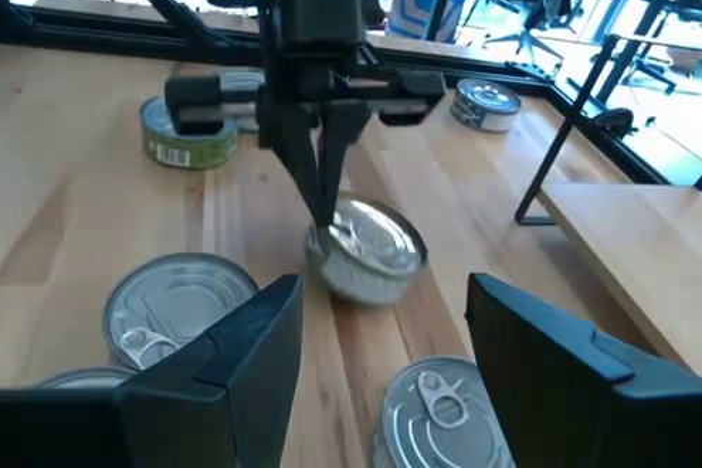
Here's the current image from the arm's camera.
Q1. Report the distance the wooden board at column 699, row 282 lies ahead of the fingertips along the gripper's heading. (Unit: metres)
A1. 0.215 metres or so.

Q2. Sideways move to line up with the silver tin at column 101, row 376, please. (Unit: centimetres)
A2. 13.0 centimetres left, more or less.

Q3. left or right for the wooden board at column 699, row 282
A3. Right, no doubt.

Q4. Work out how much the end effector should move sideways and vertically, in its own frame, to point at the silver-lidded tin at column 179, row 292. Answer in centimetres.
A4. Move 10.9 centimetres left and 8.1 centimetres down.

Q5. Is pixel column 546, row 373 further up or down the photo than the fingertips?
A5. Pixel column 546, row 373 is further down in the photo.

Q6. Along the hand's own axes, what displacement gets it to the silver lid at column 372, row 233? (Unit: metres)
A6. Move the gripper 0.006 metres right, 0.070 metres down and 0.199 metres forward.

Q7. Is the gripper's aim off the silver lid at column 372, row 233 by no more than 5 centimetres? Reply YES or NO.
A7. NO

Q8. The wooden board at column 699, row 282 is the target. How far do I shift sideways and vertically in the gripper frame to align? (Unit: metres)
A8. You'd move 0.259 metres right and 0.118 metres down.

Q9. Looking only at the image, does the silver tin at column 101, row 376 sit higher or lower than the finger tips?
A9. The silver tin at column 101, row 376 is lower in the image.

